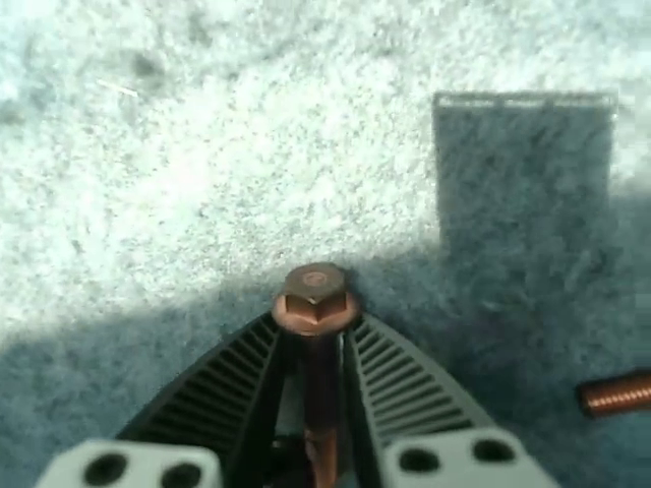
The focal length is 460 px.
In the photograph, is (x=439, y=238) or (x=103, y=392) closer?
(x=439, y=238)

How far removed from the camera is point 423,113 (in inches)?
3.77

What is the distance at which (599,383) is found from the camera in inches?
4.79

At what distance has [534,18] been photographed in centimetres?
8.8

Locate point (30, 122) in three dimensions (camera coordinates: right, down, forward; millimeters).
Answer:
(-64, -27, 100)

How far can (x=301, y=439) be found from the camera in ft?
0.433

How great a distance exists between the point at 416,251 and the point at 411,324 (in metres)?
0.020

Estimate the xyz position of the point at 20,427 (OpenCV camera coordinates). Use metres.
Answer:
(-0.091, 0.054, 0.136)

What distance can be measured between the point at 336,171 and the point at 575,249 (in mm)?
58

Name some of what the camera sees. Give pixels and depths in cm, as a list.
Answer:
- loose bolt (616,394): 12.0 cm
- copper bolt (316,304): 10.4 cm

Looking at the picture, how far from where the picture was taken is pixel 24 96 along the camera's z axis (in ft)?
0.321

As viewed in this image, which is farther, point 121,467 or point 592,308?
point 592,308

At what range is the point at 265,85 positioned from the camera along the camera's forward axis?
9.5cm

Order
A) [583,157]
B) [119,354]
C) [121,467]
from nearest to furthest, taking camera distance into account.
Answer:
1. [121,467]
2. [583,157]
3. [119,354]

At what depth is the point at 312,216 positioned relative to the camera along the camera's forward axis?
0.347 feet

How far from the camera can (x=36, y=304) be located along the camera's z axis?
119 mm

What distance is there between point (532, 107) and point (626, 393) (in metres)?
0.080

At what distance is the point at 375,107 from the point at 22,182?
8.2cm
